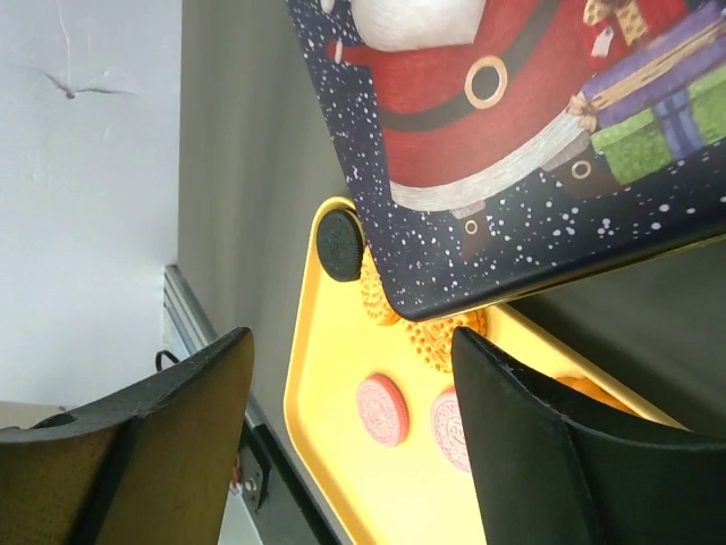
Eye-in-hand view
camera depth of point (424, 374)	24.0 cm
camera depth of the tin lid at (511, 136)	11.4 cm
camera depth of point (131, 144)	60.0 cm
camera depth of point (41, 260)	61.7 cm
